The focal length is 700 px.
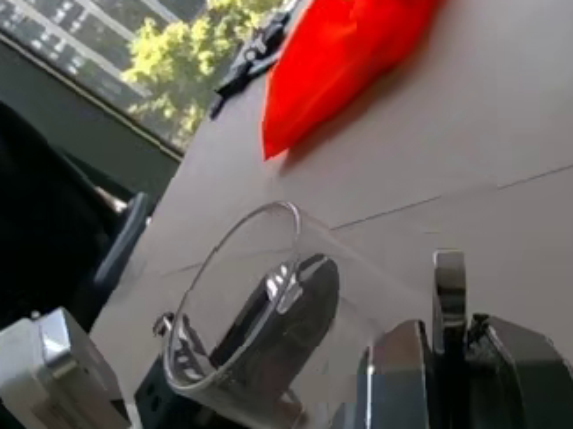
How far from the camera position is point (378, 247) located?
0.39 meters

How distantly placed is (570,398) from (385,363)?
20 mm

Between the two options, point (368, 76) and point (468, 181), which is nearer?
point (468, 181)

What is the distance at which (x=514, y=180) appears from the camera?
0.33 metres

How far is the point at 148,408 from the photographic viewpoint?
0.906 feet

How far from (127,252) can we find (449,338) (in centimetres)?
85.3

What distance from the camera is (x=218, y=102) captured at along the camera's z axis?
32.53 inches

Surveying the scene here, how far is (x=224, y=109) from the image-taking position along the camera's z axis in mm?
812

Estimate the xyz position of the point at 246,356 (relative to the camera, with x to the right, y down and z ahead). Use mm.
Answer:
(-12, 46, 226)

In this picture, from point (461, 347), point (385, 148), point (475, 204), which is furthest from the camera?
point (385, 148)

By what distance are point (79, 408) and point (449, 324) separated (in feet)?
0.61

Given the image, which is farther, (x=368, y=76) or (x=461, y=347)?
(x=368, y=76)

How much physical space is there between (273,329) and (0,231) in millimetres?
783

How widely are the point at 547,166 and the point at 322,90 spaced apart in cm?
25.8

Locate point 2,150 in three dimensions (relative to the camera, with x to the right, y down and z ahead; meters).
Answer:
(-0.350, -0.076, 0.943)

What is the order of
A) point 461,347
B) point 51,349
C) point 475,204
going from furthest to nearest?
point 475,204, point 51,349, point 461,347

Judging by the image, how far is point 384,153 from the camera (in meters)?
0.46

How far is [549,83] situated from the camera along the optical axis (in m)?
0.35

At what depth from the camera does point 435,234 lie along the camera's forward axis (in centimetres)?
35.1

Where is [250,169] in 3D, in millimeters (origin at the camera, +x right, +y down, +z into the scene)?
(-29, -37, 632)

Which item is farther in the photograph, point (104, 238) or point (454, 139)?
point (104, 238)

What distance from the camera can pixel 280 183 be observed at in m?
0.56

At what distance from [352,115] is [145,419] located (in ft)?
1.04
